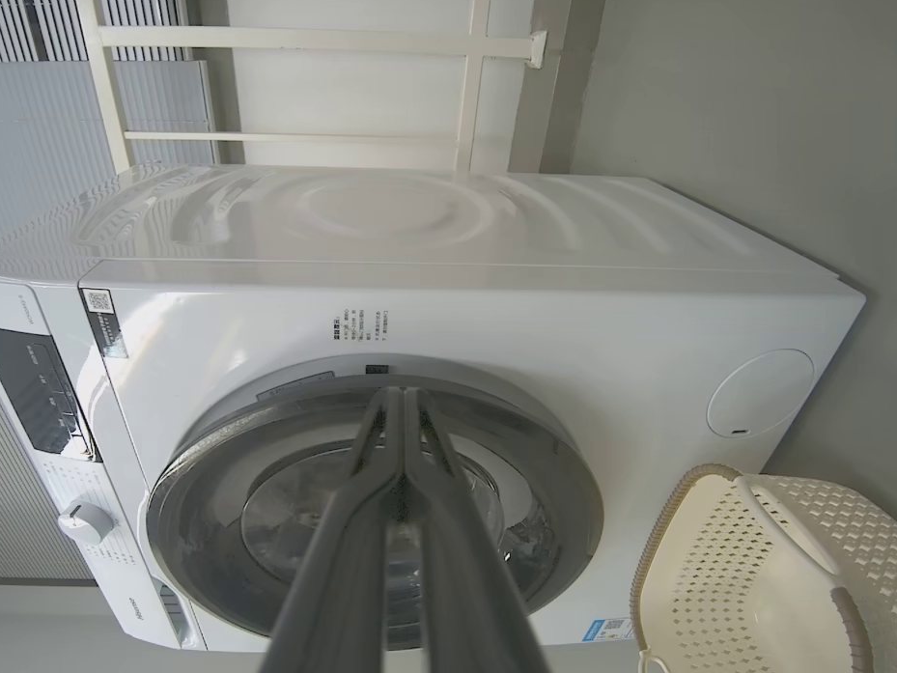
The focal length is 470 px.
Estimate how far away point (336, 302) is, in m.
0.37
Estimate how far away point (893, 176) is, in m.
0.37
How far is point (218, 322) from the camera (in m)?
0.37
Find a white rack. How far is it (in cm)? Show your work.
Pixel: (468, 43)
Edge pixels: (92, 74), (481, 74)
Span in pixels = 481 - 92 = 389 px
Physical span ≈ 72.8 cm
Depth = focal length · physical span / span in pixels = 470 · 72.8 / 389 = 88.0 cm
